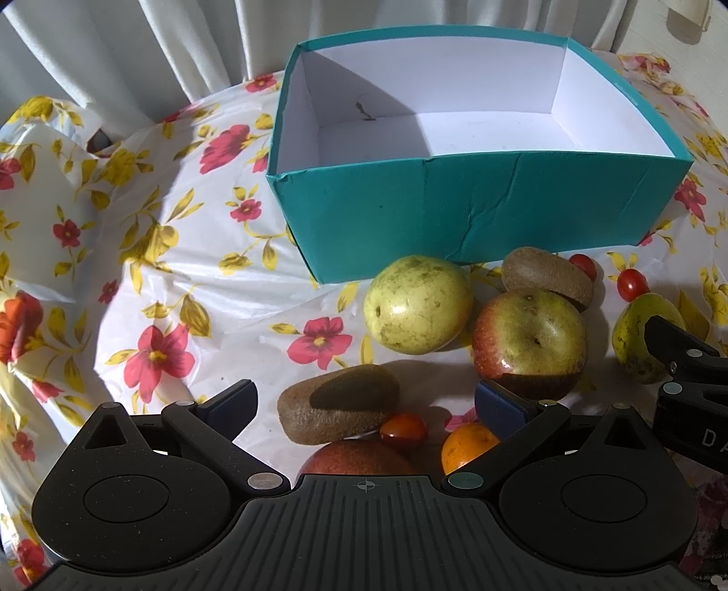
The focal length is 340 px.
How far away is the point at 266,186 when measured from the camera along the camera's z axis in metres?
0.313

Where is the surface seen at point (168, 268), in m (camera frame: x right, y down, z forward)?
(-0.184, -0.029, 0.281)

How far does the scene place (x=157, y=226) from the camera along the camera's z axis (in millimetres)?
315

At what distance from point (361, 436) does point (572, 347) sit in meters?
0.126

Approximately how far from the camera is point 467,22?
1.320 ft

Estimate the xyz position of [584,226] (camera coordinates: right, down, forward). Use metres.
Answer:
(0.154, -0.052, 0.198)

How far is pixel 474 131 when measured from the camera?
1.030ft

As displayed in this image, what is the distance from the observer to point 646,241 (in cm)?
22.2

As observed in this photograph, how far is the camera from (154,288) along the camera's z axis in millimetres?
271

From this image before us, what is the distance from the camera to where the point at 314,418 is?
0.171 meters

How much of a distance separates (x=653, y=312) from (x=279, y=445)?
0.257 meters

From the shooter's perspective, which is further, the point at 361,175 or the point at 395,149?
the point at 395,149

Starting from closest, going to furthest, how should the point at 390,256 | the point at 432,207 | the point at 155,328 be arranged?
1. the point at 432,207
2. the point at 390,256
3. the point at 155,328

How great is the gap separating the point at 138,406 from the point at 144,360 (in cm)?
3.9

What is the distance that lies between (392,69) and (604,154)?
0.235m

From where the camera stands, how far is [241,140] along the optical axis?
360mm

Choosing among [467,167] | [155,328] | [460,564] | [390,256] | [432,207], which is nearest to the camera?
[460,564]

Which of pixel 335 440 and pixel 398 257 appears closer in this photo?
pixel 335 440

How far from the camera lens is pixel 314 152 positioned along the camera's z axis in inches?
11.61

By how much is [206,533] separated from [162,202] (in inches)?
15.08

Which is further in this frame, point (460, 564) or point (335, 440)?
point (335, 440)

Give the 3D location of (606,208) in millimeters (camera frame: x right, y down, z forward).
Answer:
(163, -61, 180)

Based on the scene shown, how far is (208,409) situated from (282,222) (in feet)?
0.717
